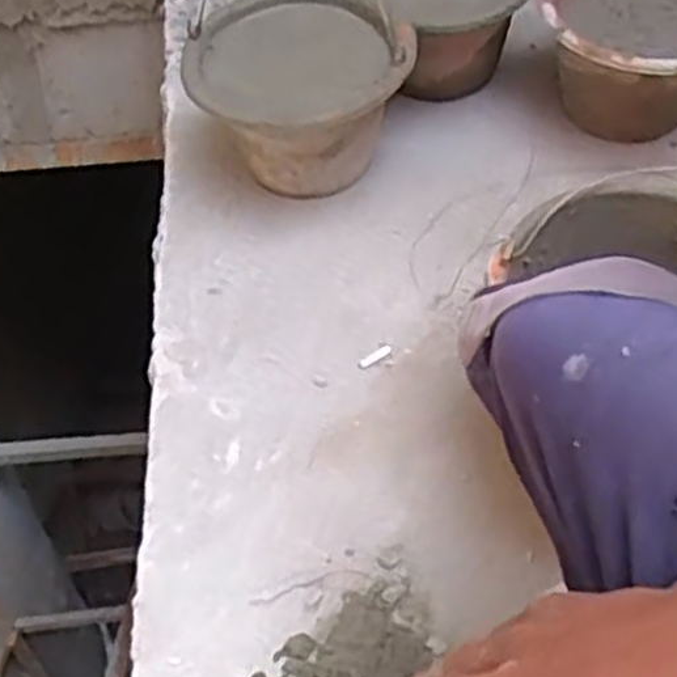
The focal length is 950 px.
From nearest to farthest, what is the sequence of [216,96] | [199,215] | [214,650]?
[214,650]
[216,96]
[199,215]

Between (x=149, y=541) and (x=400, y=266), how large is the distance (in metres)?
0.400

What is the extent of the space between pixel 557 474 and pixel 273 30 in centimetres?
78.2

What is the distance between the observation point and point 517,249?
781mm

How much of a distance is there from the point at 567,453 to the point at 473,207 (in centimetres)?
67.6

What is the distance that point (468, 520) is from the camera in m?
0.856

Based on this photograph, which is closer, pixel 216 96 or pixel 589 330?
pixel 589 330

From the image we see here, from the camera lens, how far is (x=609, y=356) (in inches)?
17.59

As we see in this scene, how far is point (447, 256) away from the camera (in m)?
1.051

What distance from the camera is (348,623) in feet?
2.605

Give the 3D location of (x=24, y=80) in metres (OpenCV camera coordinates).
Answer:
(-0.550, -0.451, 1.649)

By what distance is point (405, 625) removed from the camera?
816 mm

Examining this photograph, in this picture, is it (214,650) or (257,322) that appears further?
(257,322)

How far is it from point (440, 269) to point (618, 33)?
1.248 feet

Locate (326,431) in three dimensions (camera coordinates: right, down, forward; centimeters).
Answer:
(-1.1, 9.0, 93.2)

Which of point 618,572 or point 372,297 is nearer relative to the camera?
point 618,572

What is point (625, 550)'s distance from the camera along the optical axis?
45.0cm

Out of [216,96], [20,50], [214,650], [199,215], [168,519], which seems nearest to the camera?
[214,650]

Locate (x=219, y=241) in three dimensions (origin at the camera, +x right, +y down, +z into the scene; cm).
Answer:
(-13.9, -11.3, 110.3)

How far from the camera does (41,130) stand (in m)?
1.748

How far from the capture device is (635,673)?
33.6 cm

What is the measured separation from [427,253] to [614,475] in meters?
0.636

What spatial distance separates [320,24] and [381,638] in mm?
684
